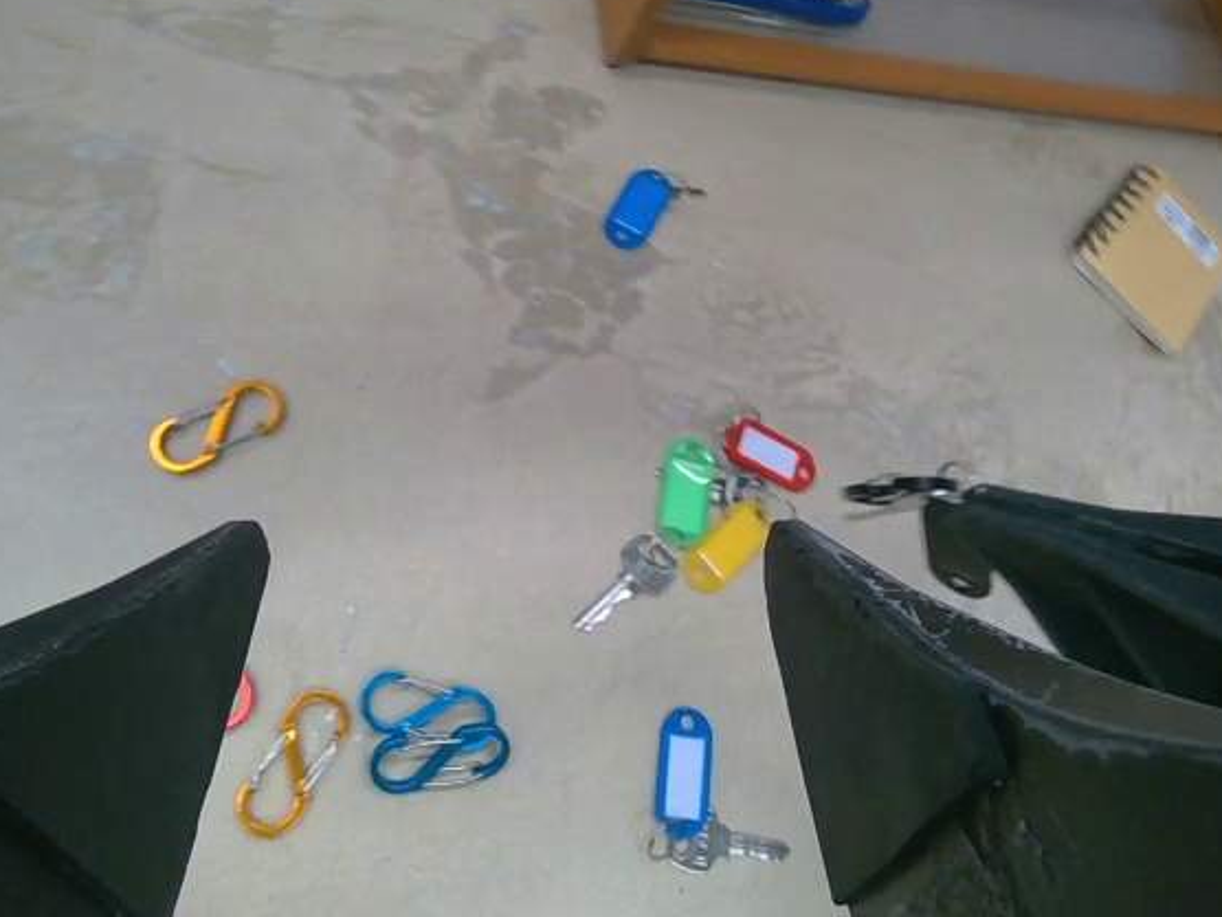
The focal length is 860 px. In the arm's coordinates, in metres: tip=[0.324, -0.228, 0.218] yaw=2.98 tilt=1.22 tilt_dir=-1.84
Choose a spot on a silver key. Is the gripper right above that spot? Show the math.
Silver key: at (645, 564)
Going straight down, the gripper lands at: (392, 645)
Offset right in the picture ≈ 0.105 m
Offset up in the picture ≈ 0.035 m
Picture right, in the arm's axes = (cos(yaw), sin(yaw)) = (cos(2.98), sin(2.98)) = (-0.987, 0.161)
Picture up, in the arm's axes = (-sin(yaw), cos(yaw)) = (-0.161, -0.987)
Move = offset right × picture right + offset up × picture up = 0.105 × (-0.987, 0.161) + 0.035 × (-0.161, -0.987) = (-0.109, -0.018) m
Goal = tip + move = (0.324, -0.228) + (-0.109, -0.018) = (0.215, -0.246) m
Length of the move = √((-0.109)² + (-0.018)²) = 0.110 m
Lined up (within 0.02 m)? 0.110 ≥ 0.02, so no
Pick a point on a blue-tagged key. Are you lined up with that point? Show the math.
Blue-tagged key: at (684, 757)
Going straight down, the gripper lands at: (392, 645)
Offset right in the picture ≈ 0.119 m
Offset up in the picture ≈ -0.041 m
Picture right, in the arm's axes = (cos(yaw), sin(yaw)) = (cos(2.98), sin(2.98)) = (-0.987, 0.161)
Picture up, in the arm's axes = (-sin(yaw), cos(yaw)) = (-0.161, -0.987)
Move = offset right × picture right + offset up × picture up = 0.119 × (-0.987, 0.161) + (-0.041) × (-0.161, -0.987) = (-0.111, 0.060) m
Goal = tip + move = (0.324, -0.228) + (-0.111, 0.060) = (0.213, -0.168) m
Length of the move = √((-0.111)² + 0.060²) = 0.126 m
Lined up (within 0.02 m)? 0.126 ≥ 0.02, so no
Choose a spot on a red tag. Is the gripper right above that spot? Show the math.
Red tag: at (752, 445)
Going straight down, the gripper lands at: (392, 645)
Offset right in the picture ≈ 0.158 m
Offset up in the picture ≈ 0.092 m
Picture right, in the arm's axes = (cos(yaw), sin(yaw)) = (cos(2.98), sin(2.98)) = (-0.987, 0.161)
Picture up, in the arm's axes = (-sin(yaw), cos(yaw)) = (-0.161, -0.987)
Move = offset right × picture right + offset up × picture up = 0.158 × (-0.987, 0.161) + 0.092 × (-0.161, -0.987) = (-0.171, -0.065) m
Goal = tip + move = (0.324, -0.228) + (-0.171, -0.065) = (0.153, -0.293) m
Length of the move = √((-0.171)² + (-0.065)²) = 0.183 m
Lined up (within 0.02 m)? 0.183 ≥ 0.02, so no
